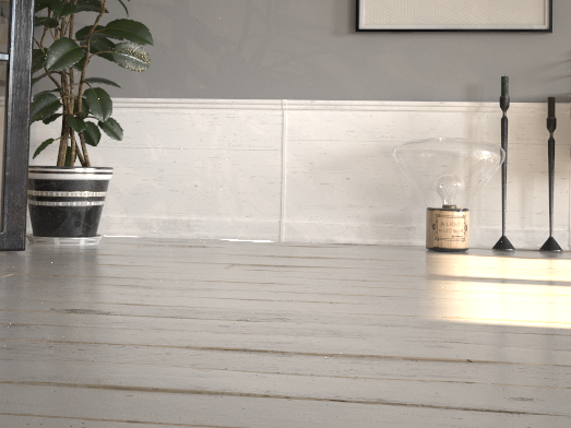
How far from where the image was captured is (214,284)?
2569 millimetres

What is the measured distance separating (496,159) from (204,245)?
117 cm

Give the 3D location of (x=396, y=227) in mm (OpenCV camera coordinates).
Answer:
(462, 54, 4039)

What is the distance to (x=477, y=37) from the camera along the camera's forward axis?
13.0 feet

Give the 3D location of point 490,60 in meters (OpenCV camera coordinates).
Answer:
(0.85, -0.64, 3.97)

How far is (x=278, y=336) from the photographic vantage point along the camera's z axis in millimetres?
1786

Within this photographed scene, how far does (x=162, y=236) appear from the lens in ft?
13.7

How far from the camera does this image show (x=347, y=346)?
67.3 inches

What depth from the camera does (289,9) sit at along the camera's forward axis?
408 centimetres

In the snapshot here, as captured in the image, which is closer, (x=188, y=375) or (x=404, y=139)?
(x=188, y=375)

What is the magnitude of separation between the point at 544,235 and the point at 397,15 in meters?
1.08

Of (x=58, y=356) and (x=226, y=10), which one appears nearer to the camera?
(x=58, y=356)

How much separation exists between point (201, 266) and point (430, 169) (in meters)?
1.05

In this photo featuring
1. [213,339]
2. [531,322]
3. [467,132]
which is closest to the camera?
[213,339]

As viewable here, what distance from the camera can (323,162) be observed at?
408 centimetres

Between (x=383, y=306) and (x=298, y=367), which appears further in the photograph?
(x=383, y=306)

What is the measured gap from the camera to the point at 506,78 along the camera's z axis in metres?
3.83

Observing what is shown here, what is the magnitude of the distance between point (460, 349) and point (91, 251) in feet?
6.52

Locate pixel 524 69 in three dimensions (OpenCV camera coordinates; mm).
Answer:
(989, -596, 3952)

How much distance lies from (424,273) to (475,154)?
0.79 m

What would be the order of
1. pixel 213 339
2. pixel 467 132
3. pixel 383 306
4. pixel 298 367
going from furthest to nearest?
pixel 467 132
pixel 383 306
pixel 213 339
pixel 298 367

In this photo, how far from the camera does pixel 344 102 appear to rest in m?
4.04

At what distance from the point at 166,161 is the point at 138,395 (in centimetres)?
291
